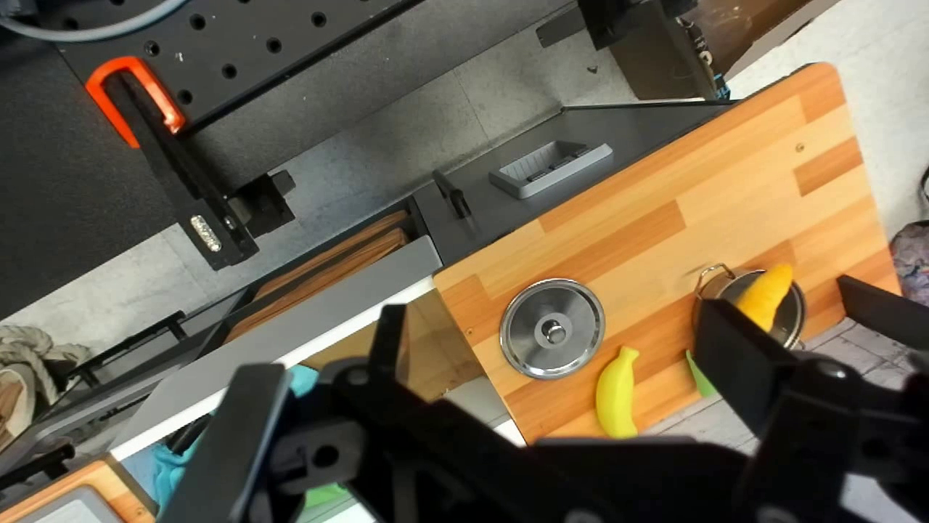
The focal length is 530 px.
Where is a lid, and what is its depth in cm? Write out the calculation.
Position in the image: (553, 327)
Endpoints: (500, 329), (604, 329)
Size in the image = 604 - 500 = 104 px
Real size ~ 9.3 cm
Depth = focal length * real size / size in the image = 530 * 9.3 / 104 = 47.4 cm
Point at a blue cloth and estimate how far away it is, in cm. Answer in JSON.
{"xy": [169, 462], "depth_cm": 52.0}
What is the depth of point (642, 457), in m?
0.092
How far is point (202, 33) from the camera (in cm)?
24.0
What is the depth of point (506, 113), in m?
0.952
